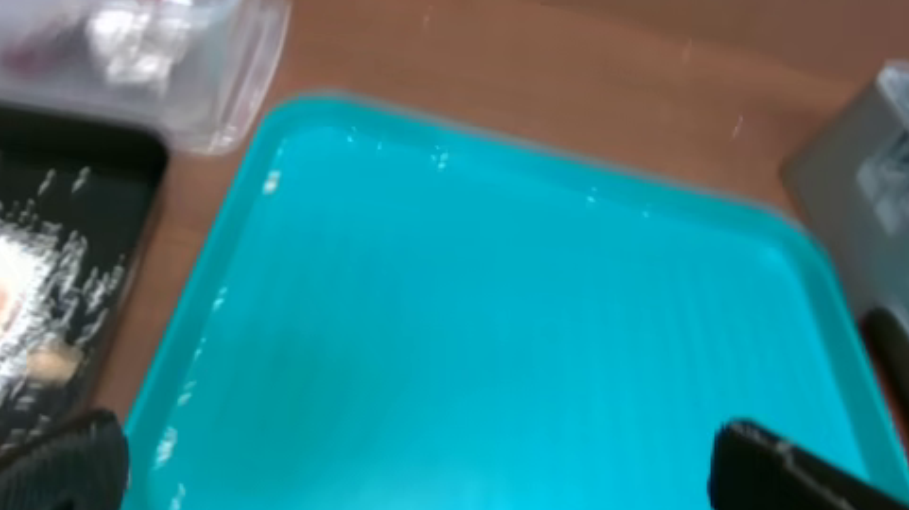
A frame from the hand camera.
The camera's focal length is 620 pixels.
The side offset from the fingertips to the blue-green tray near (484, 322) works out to 3.7 centimeters right.
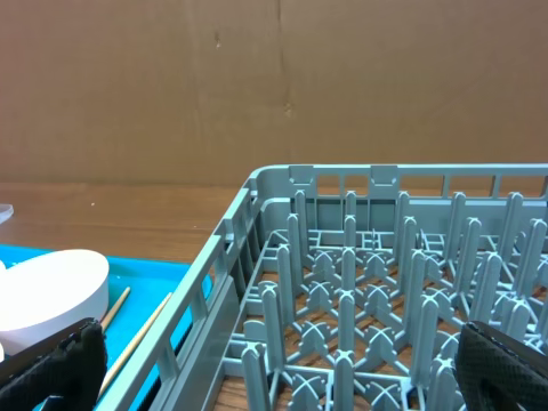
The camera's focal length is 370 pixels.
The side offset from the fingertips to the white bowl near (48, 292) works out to 21.8 centimeters left.
